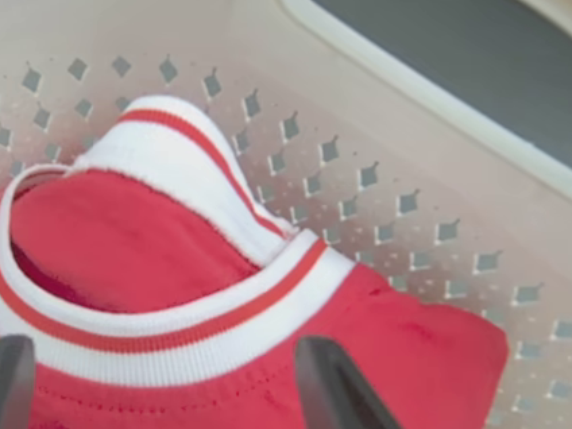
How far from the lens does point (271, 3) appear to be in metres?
0.153

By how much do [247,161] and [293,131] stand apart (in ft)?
0.064

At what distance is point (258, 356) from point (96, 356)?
0.116ft

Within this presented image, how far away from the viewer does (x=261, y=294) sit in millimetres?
150

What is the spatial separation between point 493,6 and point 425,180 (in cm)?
25.6

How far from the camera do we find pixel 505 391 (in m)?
0.193

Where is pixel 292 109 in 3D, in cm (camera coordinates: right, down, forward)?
(0.1, -2.6, 17.1)

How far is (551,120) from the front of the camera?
36.9 centimetres

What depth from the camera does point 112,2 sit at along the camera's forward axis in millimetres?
157

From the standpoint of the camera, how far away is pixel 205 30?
0.163 meters

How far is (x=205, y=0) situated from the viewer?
156 millimetres

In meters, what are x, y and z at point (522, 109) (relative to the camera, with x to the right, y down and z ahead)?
(0.119, -0.053, 0.368)

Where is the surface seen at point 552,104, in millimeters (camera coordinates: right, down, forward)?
(135, -56, 374)

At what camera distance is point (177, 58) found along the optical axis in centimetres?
17.1

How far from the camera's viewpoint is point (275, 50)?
161 mm
